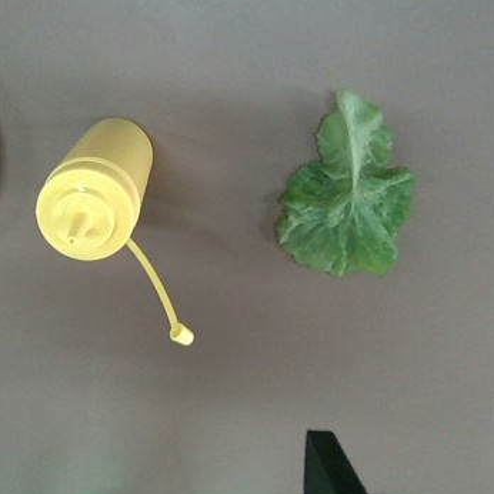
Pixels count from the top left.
Prompt: For a 0.2 m opening, is the lettuce near <347, 203> narrow enough?
[A] No
[B] Yes
Response: B

Prompt: Which is the closer of the two, the yellow squeeze bottle near <90, 199> or the lettuce near <347, 203>?
[A] the yellow squeeze bottle
[B] the lettuce
Response: A

Prompt: Measure longest side of the lettuce near <347, 203>.
[A] 0.257 m
[B] 0.093 m
[C] 0.056 m
[D] 0.155 m
Response: D

Prompt: how far is it the lettuce near <347, 203> to the yellow squeeze bottle near <90, 199>
[A] 0.427 m
[B] 0.251 m
Response: B

